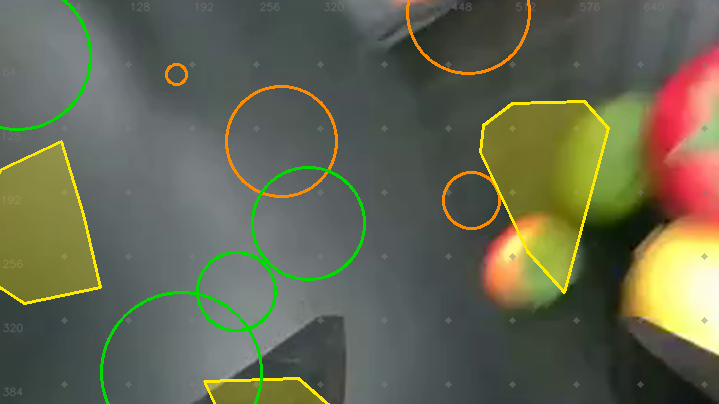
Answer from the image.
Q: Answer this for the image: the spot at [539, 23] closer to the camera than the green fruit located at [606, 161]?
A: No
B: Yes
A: A
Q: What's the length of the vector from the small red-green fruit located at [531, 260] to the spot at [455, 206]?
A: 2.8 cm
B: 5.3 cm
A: B
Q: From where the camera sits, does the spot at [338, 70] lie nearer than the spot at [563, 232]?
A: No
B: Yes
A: A
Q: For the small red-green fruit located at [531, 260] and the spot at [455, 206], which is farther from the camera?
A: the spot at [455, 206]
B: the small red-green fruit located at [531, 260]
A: A
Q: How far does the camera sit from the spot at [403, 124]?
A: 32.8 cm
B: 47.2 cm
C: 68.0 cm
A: A
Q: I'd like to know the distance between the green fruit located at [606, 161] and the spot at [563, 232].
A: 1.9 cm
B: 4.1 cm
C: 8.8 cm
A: B
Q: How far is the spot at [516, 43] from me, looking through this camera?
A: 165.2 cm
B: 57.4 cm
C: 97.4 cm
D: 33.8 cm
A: D
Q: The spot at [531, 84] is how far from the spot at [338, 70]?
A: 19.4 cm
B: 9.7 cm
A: B
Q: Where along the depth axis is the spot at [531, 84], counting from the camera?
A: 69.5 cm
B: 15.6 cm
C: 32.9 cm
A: C
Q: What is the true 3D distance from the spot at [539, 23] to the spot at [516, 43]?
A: 1.7 cm.
